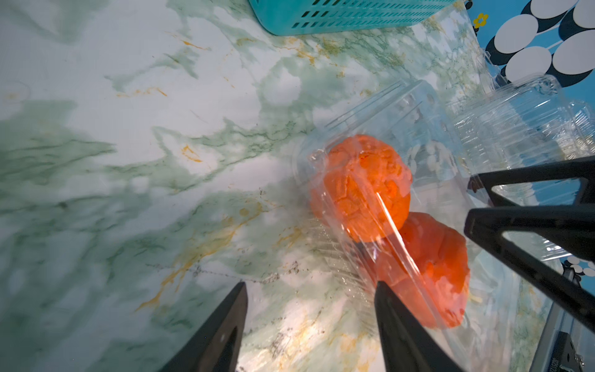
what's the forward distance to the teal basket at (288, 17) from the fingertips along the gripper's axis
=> 13.0 cm
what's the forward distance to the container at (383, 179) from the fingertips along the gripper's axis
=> 5.5 cm
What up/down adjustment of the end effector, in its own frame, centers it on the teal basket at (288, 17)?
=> up 11.6 cm
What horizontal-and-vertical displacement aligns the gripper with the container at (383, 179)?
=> right 4.8 cm, up 2.6 cm
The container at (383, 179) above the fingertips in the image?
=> yes
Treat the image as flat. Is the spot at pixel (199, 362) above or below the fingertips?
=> below
